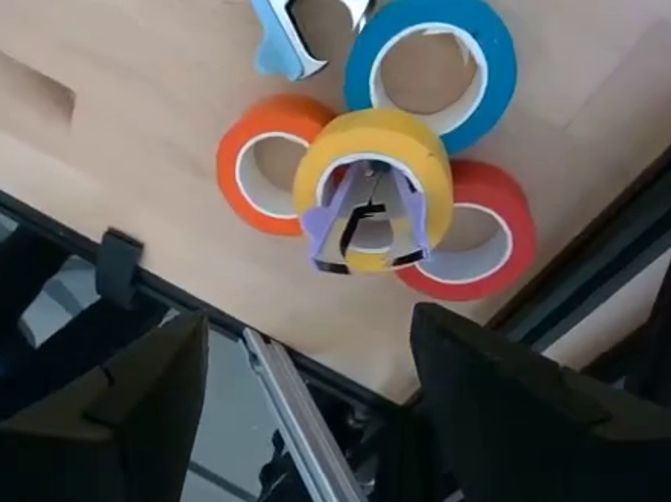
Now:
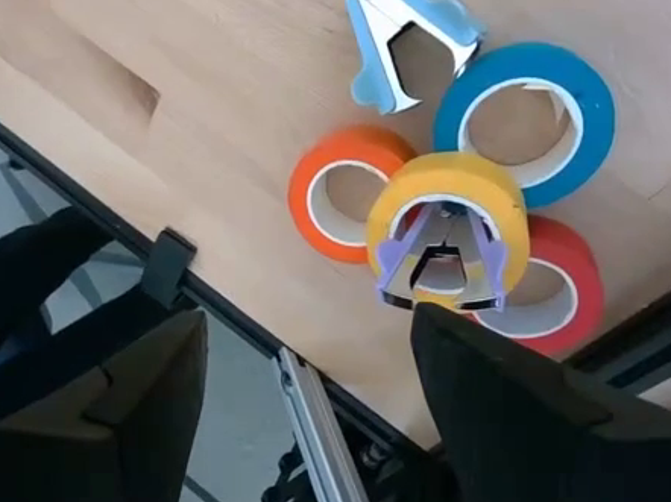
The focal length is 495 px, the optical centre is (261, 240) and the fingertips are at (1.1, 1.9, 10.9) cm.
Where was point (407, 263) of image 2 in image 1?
[337, 227]
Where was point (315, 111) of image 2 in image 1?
[229, 88]
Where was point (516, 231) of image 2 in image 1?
[436, 179]
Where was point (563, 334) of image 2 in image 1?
[504, 273]
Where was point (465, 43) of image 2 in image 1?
out of view
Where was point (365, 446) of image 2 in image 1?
[348, 410]
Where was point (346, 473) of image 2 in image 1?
[326, 446]
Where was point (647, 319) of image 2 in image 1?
[582, 244]
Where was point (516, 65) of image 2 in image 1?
[414, 12]
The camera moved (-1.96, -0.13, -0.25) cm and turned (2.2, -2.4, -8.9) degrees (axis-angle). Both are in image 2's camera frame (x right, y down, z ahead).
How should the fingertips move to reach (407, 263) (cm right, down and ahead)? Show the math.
Match in image 1: (337, 227)
Lens distortion: small
Corrected for the turn = (337, 227) rotated by (-2.2, 2.4, 8.9) degrees = (358, 260)
Parallax in x = 358 − 407 = -49 px
Pixels from centre = 358 − 261 = 97 px
Depth = (focal length × move right − pixels from centre × move ahead) / parallax = (495 × (-1.96) − 97 × (-0.25)) / (-49) = (-970.2 − (-24.25)) / (-49) = -945.95 / (-49) = 19.3 cm
Right of the camera = (x − centre x) × depth / focal length = (407 − 261) × 19.3 / 495 = 5.7 cm
Down from the camera = (y − centre y) × depth / focal length = (263 − 240) × 19.3 / 495 = 0.9 cm
From the fingertips = (right, down, depth) − fingertips = (5.7, 0.9, 19.3) − (1.1, 1.9, 10.9) = (4.6, -1.0, 8.4) cm
Between the fingers? no
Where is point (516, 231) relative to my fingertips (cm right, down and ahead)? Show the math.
Match in image 1: (436, 179)
Lens distortion: small
Corrected for the turn = (436, 179) rotated by (-2.2, 2.4, 8.9) degrees = (465, 227)
Parallax in x = 465 − 516 = -51 px
Pixels from centre = 465 − 261 = 204 px
Depth = (focal length × move right − pixels from centre × move ahead) / parallax = (495 × (-1.96) − 204 × (-0.25)) / (-51) = (-970.2 − (-51)) / (-51) = -919.2 / (-51) = 18.0 cm
Right of the camera = (x − centre x) × depth / focal length = (516 − 261) × 18.0 / 495 = 9.3 cm
Down from the camera = (y − centre y) × depth / focal length = (231 − 240) × 18.0 / 495 = -0.3 cm
From the fingertips = (right, down, depth) − fingertips = (9.3, -0.3, 18.0) − (1.1, 1.9, 10.9) = (8.2, -2.2, 7.1) cm
Between the fingers? no
